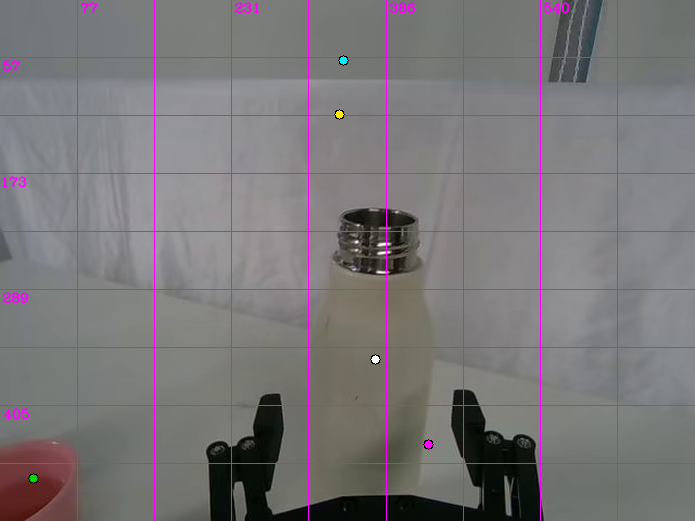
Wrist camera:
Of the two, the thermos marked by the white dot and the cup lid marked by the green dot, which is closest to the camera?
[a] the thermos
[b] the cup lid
a
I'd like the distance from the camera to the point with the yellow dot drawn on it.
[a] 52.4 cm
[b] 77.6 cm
a
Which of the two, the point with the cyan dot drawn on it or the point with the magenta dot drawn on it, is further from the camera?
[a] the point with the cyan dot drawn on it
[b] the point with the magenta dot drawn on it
a
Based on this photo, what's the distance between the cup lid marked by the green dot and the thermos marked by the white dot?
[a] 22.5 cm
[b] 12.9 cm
a
